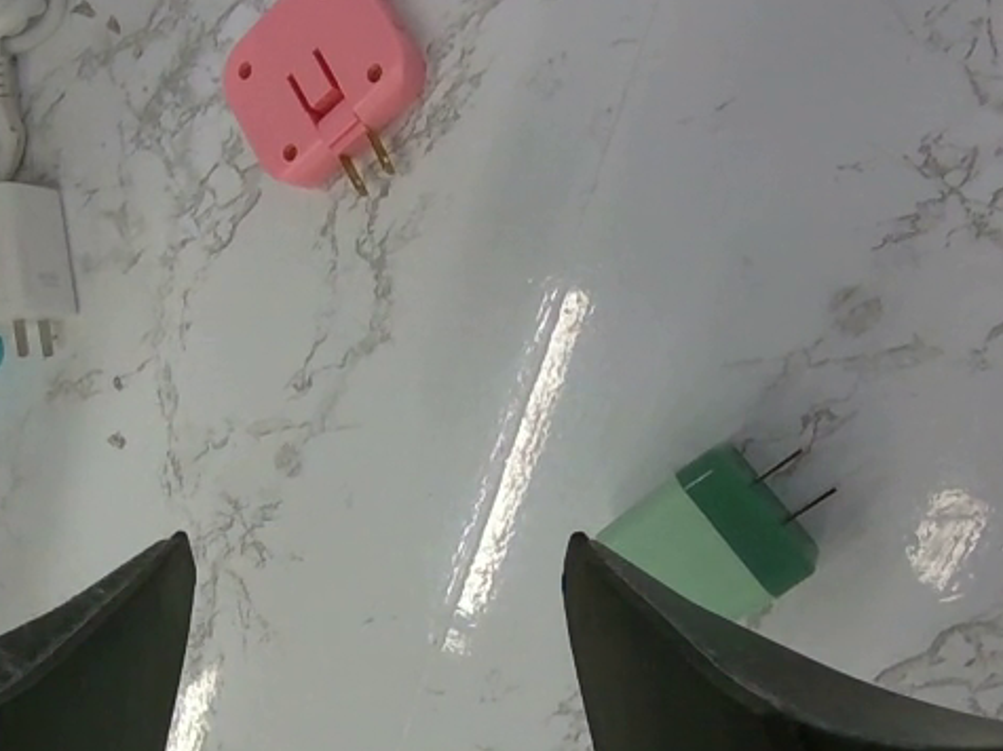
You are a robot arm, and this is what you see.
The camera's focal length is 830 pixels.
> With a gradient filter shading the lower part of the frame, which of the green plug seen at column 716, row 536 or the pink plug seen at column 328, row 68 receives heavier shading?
The green plug
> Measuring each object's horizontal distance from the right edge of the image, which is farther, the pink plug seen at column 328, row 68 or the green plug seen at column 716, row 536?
The pink plug
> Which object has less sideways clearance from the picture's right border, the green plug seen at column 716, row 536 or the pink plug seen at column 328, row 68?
The green plug
